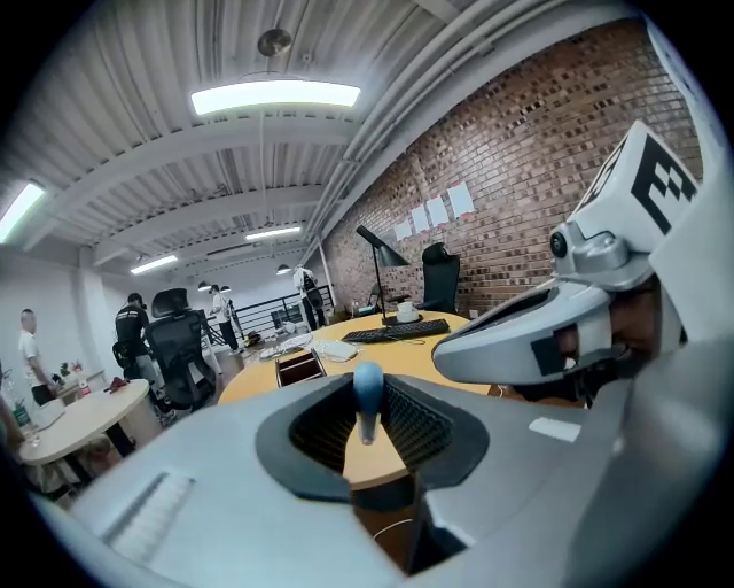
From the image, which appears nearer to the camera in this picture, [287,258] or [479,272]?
[479,272]

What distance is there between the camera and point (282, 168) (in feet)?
7.689

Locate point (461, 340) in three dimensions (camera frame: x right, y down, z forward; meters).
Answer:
(0.058, 0.030, 0.095)

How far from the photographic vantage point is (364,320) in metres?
1.065

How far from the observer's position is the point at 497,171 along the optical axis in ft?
3.521

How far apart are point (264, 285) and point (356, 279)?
2.950m

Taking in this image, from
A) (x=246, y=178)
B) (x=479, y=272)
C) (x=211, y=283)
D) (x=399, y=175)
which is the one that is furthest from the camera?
(x=211, y=283)

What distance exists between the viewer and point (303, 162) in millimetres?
2372

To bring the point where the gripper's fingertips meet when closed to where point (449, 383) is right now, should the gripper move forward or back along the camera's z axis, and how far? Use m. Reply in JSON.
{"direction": "forward", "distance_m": 0.233}

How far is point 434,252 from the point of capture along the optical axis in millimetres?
1482

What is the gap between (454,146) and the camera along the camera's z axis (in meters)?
1.287

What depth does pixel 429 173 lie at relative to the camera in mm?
1643

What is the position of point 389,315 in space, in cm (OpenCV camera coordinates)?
(13.9, 14.3, 102.4)

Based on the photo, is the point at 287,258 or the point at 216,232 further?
the point at 287,258

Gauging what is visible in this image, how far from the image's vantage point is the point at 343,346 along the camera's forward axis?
668 millimetres

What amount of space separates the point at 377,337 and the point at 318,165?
316.3cm

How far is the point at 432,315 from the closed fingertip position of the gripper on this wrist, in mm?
816

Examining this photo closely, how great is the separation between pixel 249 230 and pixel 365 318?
4812 mm

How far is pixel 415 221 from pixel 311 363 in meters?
2.085

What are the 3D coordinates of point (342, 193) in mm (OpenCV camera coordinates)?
(-501, -2065, 3349)

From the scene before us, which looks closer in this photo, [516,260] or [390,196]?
[516,260]

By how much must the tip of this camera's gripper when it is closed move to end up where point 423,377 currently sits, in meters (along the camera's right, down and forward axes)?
(0.135, 0.161, 0.284)

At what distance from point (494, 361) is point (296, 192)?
3815mm

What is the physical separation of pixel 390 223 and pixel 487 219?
4.614 ft

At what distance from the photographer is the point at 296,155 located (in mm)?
2161

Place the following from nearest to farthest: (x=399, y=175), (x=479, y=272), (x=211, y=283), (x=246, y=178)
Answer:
(x=479, y=272)
(x=399, y=175)
(x=246, y=178)
(x=211, y=283)

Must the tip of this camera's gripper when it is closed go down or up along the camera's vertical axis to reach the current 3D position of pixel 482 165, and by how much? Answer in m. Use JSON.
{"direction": "up", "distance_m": 1.161}
